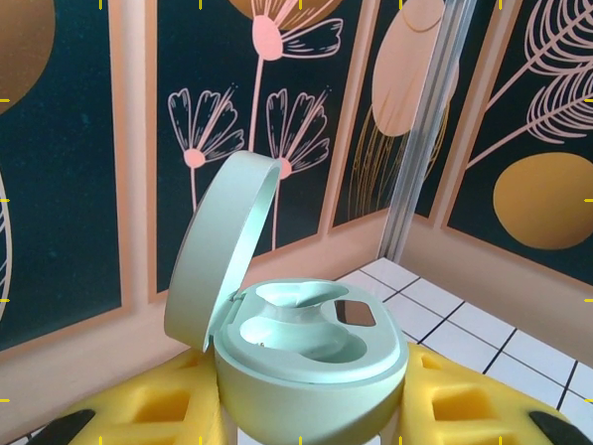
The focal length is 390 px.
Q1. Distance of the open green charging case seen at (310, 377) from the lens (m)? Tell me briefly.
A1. Roughly 0.065 m.

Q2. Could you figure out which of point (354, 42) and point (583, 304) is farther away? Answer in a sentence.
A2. Point (583, 304) is farther.

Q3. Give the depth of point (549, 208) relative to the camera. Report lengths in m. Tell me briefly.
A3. Looks like 0.699 m.

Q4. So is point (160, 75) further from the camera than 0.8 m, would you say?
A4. No

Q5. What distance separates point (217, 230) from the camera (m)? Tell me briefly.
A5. 0.071 m.

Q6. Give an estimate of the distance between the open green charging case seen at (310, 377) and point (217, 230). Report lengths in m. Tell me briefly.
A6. About 0.030 m.

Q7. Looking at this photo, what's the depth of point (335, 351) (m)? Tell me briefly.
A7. Roughly 0.081 m.

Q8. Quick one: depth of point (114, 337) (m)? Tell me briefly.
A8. 0.452 m, roughly.

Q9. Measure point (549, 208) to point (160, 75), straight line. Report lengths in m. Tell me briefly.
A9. Roughly 0.678 m.

